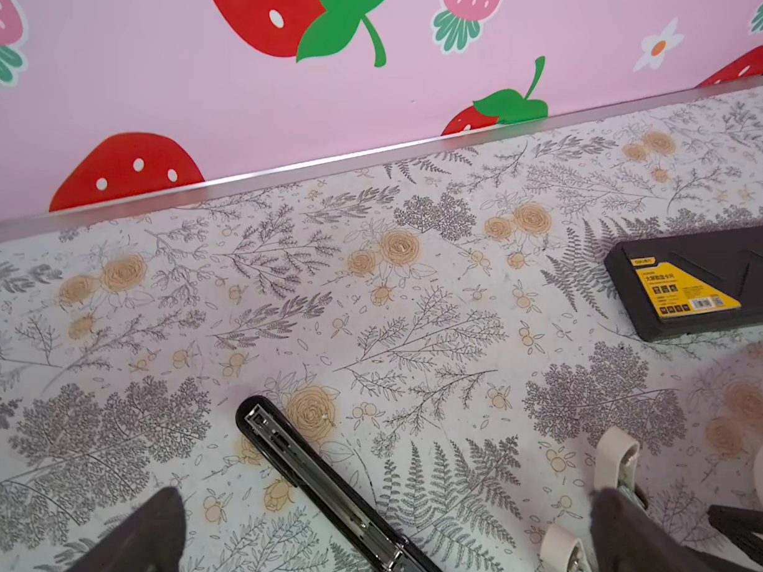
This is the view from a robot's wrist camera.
measured fingertip distance to the long black stapler at (328,494) = 8.3 inches
